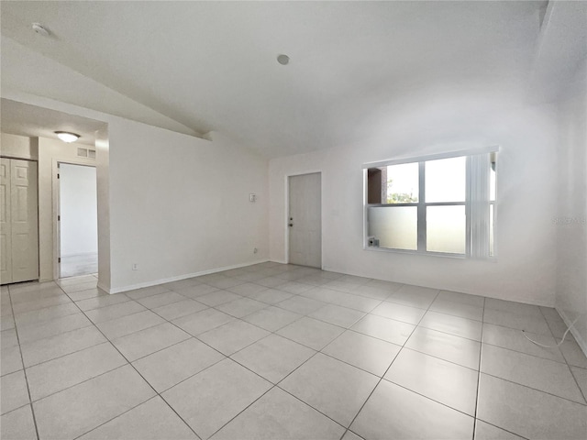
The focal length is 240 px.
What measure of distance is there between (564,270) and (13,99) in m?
6.91

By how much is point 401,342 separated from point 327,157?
374 centimetres

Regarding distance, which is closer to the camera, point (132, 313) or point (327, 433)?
point (327, 433)

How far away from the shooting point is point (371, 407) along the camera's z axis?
4.91ft

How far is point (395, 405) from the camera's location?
151 centimetres

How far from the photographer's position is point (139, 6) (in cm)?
260

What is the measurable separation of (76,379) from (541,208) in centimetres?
503

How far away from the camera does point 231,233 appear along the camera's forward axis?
5383mm

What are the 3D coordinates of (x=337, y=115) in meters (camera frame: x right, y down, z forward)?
(0.70, -1.68, 3.92)

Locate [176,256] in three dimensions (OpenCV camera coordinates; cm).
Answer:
(-215, 67, 447)

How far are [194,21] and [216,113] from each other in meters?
1.75

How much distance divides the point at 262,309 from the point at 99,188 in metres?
3.39

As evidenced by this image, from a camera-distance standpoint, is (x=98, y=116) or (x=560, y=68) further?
(x=98, y=116)

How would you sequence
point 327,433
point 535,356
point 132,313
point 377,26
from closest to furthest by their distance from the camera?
point 327,433 → point 535,356 → point 377,26 → point 132,313

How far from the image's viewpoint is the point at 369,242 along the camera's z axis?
457 centimetres

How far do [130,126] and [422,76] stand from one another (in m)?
4.26

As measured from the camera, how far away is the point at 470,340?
229cm

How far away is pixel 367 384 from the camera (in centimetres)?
170

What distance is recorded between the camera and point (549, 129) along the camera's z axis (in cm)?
299

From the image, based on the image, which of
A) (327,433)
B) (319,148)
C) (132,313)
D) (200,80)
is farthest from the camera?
(319,148)

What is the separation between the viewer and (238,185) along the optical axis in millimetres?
5492

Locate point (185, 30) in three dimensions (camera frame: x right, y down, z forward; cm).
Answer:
(-125, -220, 282)

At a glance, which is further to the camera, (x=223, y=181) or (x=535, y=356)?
(x=223, y=181)
